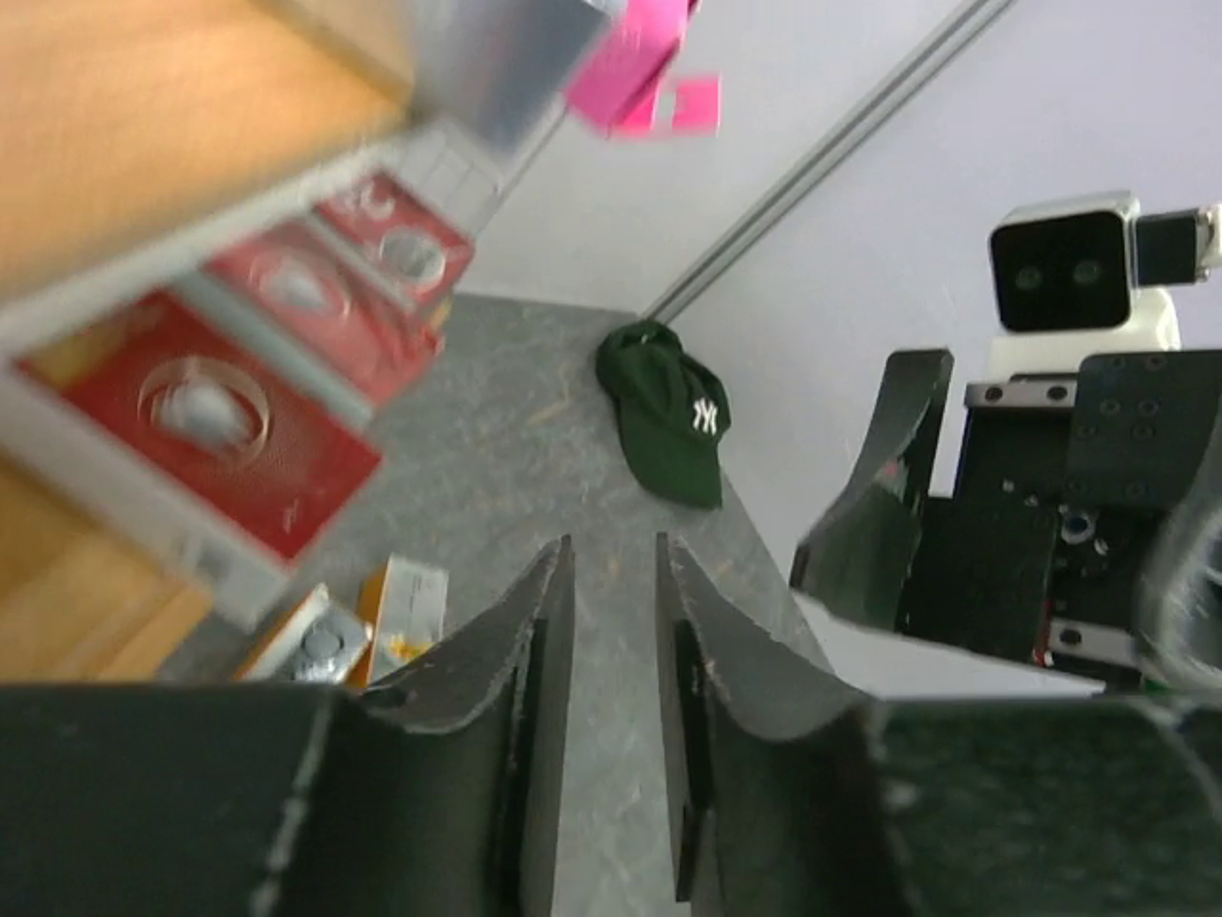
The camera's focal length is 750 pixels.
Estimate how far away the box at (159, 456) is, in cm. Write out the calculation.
Real size ≈ 6.3 cm
Endpoints: (111, 521), (241, 349)
Size in pixels = √((241 - 111)² + (521 - 349)²) = 216 px
Distance from the camera = focal length × real size / size in pixels = 750 × 6.3 / 216 = 21.9 cm
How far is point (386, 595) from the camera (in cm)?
50.7
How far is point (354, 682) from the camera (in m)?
0.079
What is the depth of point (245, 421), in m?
0.224
